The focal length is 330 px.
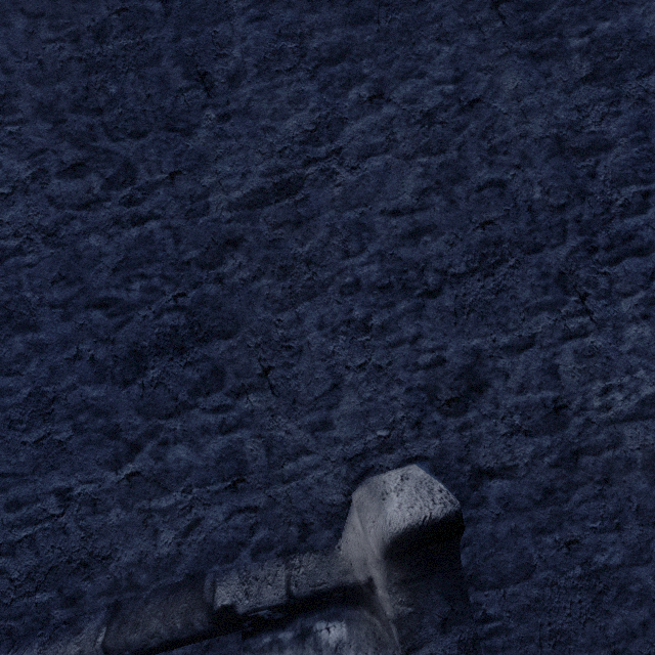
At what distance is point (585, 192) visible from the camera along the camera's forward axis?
1.96 metres

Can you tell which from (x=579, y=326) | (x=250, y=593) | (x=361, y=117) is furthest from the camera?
(x=361, y=117)

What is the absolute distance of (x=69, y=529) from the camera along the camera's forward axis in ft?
6.02

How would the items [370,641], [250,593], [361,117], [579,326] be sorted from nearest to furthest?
[370,641] < [250,593] < [579,326] < [361,117]

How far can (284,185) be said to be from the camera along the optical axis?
201 centimetres

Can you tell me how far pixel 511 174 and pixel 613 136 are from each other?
25.9 inches

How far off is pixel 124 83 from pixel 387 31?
1695 millimetres

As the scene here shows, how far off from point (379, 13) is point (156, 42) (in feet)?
4.71

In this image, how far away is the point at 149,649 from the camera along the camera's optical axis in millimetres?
1729

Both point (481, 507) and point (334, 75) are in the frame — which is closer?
point (481, 507)

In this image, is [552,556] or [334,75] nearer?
[552,556]

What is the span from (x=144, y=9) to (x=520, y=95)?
2.45 meters

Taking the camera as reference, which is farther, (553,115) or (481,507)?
(553,115)

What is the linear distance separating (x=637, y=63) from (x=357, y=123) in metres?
1.74

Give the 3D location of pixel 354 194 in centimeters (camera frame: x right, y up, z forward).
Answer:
(17, 81, 200)

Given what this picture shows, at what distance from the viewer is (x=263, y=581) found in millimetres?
1795

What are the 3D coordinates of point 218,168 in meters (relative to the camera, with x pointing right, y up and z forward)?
(-0.68, 0.99, 2.03)

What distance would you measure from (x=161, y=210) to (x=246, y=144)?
2.18 ft

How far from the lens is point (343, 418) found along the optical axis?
6.24 feet

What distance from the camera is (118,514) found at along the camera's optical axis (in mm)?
1865

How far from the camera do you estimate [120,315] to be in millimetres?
1967

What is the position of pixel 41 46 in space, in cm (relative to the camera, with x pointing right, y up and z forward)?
(-181, 178, 208)

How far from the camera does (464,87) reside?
6.64 ft
